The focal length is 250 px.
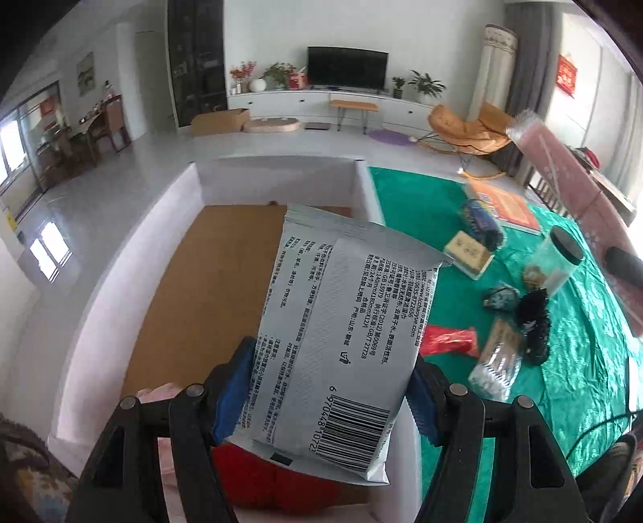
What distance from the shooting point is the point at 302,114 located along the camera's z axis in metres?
2.242

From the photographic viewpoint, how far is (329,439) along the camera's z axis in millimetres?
93

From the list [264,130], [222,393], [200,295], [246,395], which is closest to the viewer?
[222,393]

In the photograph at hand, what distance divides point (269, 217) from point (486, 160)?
2.735 metres

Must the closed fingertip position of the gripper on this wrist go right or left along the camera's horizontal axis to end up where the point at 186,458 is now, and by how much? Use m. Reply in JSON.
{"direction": "left", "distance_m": 0.036}

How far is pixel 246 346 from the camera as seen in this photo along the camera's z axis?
0.357 feet

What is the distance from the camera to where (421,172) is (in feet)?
5.620

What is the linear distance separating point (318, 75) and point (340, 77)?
0.235 meters

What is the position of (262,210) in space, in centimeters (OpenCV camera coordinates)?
(-10.9, -11.4, 40.8)

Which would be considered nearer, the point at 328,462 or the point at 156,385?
the point at 328,462

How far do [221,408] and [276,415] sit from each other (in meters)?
0.037

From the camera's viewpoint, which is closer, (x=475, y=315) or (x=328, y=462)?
(x=328, y=462)

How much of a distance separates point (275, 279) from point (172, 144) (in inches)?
118.74

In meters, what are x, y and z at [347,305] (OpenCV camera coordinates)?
(0.009, 0.012, 0.106)

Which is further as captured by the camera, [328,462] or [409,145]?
[409,145]

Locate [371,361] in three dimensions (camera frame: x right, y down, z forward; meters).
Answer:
(0.019, 0.035, 0.098)

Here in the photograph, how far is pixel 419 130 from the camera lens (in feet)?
7.262

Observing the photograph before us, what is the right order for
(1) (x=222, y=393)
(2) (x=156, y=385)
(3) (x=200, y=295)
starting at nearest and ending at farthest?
(1) (x=222, y=393), (2) (x=156, y=385), (3) (x=200, y=295)

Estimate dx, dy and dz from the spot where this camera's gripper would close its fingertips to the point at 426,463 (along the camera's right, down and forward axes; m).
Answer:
(0.102, 0.152, 0.050)

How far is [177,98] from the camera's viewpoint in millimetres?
2038

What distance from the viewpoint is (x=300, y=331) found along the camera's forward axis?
0.106 metres

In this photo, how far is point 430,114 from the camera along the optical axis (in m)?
1.657

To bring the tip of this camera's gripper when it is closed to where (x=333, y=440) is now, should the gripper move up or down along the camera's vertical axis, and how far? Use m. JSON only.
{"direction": "down", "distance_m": 0.038}

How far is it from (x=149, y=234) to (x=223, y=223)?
13.9 centimetres

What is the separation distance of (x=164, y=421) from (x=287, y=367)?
0.058 m

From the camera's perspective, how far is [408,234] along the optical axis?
0.398 m

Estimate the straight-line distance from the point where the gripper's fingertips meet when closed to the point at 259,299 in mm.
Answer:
184
